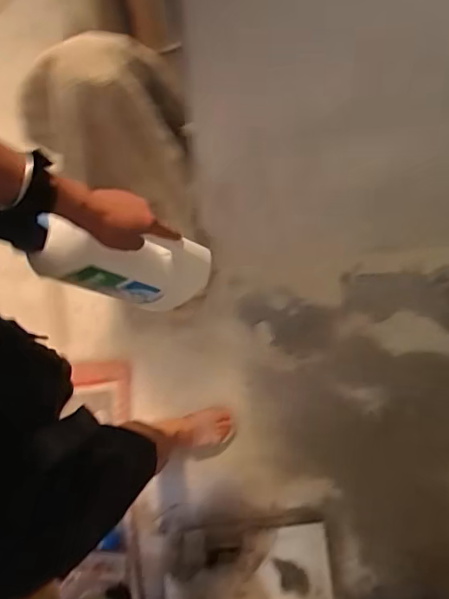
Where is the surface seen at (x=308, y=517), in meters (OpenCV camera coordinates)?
(0.208, 0.541, 1.233)

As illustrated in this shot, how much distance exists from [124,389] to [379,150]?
84.5 centimetres

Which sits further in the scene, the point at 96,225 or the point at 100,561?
the point at 100,561

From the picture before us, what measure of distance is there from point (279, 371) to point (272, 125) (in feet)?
2.506

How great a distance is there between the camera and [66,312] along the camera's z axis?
4.206 ft

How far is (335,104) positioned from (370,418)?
888 millimetres

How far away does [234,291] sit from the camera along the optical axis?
4.382 ft

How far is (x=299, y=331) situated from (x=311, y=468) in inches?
14.02

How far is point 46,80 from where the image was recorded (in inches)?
31.14

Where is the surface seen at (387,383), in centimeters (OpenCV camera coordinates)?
(43.0, 22.4, 132.6)

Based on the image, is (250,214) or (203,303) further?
(203,303)

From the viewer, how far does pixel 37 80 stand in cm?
81.0

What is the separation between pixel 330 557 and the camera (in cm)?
124.1

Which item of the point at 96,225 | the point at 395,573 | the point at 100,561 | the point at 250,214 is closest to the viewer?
the point at 96,225

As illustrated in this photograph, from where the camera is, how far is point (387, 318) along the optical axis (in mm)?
1348

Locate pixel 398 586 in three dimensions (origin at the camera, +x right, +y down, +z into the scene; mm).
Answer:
(435, 718, 1232)

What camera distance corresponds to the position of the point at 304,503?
1249 mm

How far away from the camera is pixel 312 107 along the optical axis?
0.671m

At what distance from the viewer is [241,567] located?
1173 mm

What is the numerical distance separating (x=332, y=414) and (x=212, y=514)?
1.307 ft

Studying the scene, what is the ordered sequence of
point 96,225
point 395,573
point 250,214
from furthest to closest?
1. point 395,573
2. point 250,214
3. point 96,225

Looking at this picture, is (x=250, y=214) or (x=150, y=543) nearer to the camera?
(x=250, y=214)

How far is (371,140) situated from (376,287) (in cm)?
66.4
